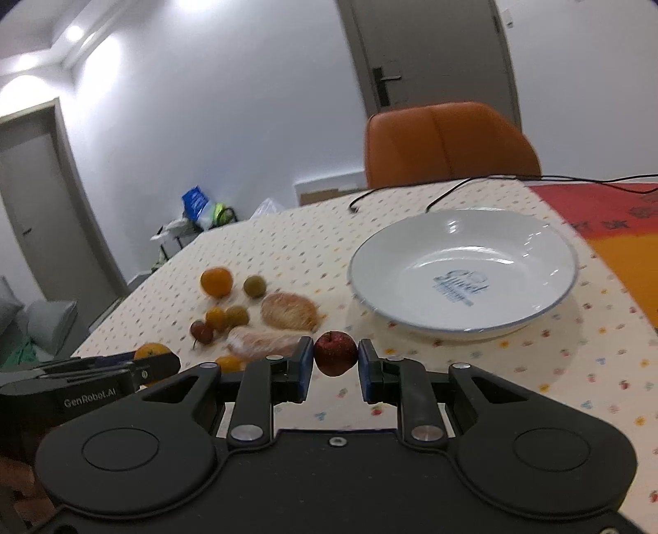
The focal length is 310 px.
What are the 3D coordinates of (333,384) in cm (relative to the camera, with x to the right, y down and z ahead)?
(-0.4, 8.3, 21.4)

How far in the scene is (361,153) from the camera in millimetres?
1695

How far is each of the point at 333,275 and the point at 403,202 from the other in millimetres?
234

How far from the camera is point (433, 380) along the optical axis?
3.42 inches

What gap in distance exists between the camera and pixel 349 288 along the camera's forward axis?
31.7 cm

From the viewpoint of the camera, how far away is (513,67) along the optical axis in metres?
1.21

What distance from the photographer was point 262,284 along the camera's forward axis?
1.139 ft

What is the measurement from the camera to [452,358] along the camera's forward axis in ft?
0.68

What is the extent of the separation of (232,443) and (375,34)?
6.046 ft

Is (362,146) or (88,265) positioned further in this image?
(88,265)

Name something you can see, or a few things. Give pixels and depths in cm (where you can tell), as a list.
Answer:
- white plate (533, 313)
- small red apple (335, 352): 12.7 cm

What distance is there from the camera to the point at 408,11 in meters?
1.20

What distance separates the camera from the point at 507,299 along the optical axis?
235mm

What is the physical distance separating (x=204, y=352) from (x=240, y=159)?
1.80 m

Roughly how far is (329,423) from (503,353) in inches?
5.23

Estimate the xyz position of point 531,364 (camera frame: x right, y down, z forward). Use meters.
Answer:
(0.136, 0.066, 0.178)

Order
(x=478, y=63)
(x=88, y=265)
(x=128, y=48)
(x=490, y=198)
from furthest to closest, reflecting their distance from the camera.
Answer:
1. (x=88, y=265)
2. (x=128, y=48)
3. (x=478, y=63)
4. (x=490, y=198)

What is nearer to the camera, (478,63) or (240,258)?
(240,258)
